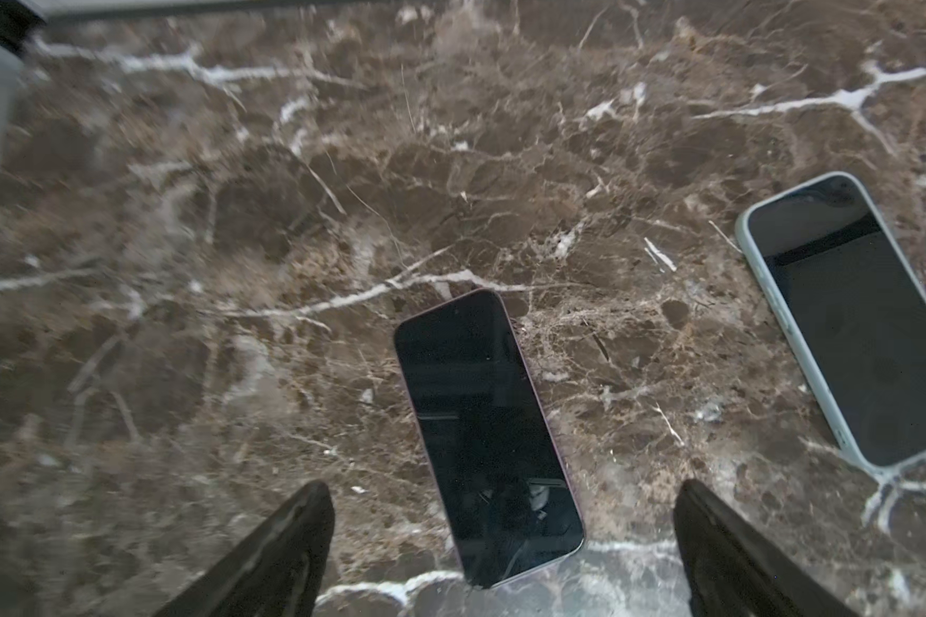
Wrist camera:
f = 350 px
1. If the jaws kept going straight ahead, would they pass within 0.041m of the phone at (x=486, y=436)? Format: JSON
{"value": false}
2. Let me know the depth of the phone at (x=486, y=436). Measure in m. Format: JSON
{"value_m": 0.207}
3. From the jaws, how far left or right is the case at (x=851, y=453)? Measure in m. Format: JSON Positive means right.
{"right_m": 0.191}
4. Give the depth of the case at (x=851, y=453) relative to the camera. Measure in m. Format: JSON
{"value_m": 0.191}
